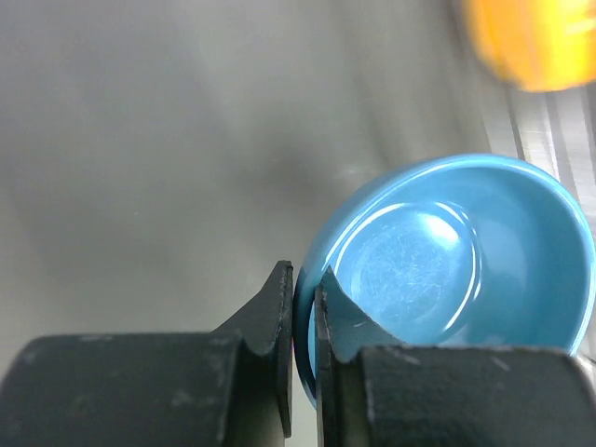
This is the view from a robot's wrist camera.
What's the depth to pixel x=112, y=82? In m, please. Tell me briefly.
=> The camera is 0.186 m from pixel x=112, y=82.
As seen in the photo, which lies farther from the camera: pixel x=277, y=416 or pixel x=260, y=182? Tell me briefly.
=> The more distant is pixel x=260, y=182.
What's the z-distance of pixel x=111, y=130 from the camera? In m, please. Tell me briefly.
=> Approximately 0.189 m.
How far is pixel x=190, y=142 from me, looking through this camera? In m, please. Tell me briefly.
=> It's 0.199 m away.
